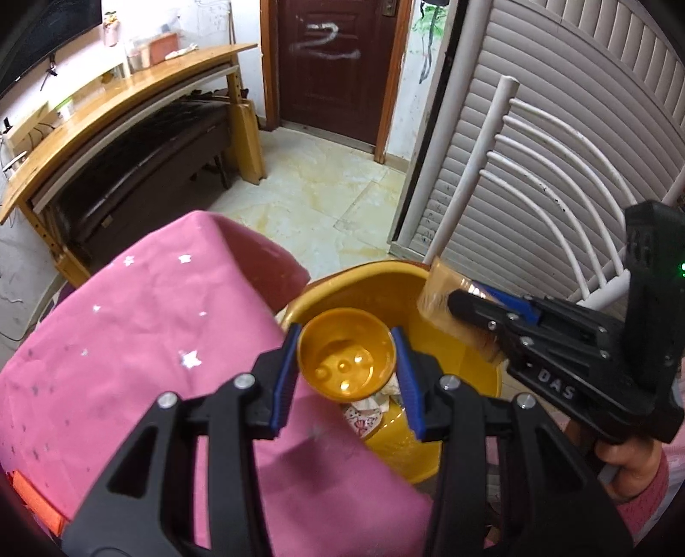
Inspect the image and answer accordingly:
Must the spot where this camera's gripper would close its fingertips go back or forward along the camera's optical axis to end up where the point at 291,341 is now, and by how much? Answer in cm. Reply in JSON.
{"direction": "back", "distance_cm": 2.8}

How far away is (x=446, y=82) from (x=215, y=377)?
0.72 m

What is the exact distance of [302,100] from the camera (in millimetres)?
1451

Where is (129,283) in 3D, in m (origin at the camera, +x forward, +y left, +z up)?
(0.142, 0.155, -0.010)

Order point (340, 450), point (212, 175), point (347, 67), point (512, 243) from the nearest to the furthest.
point (340, 450) < point (512, 243) < point (347, 67) < point (212, 175)

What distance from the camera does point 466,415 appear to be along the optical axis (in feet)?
0.20

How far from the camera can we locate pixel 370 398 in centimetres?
40.5

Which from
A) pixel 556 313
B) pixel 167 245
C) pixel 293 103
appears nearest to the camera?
pixel 556 313

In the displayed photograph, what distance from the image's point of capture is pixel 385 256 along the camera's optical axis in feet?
3.67

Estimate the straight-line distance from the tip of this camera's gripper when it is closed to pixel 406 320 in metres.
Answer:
0.26

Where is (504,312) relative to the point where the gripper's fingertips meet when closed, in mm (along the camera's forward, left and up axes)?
(0, -91, 11)

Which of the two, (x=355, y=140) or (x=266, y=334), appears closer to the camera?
(x=266, y=334)

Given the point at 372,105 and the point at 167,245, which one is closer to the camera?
the point at 167,245

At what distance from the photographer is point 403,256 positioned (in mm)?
1062

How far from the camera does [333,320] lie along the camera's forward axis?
117 millimetres

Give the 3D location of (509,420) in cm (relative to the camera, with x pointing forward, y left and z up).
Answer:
(6.1, -5.2, -4.7)

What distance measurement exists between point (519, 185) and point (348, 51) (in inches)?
45.69

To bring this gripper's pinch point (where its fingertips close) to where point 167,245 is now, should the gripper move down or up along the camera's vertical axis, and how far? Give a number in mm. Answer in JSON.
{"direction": "up", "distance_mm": 53}

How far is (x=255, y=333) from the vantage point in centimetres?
13.8

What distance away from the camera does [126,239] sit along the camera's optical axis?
72.7 cm

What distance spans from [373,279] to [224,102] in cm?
115.3

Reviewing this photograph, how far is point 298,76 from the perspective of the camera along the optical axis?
1309mm

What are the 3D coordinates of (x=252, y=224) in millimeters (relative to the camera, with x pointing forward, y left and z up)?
(1159, 434, 212)

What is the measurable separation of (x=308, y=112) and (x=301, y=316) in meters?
1.67

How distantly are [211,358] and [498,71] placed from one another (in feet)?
2.40

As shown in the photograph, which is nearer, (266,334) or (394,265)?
(266,334)

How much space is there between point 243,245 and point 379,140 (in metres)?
1.39
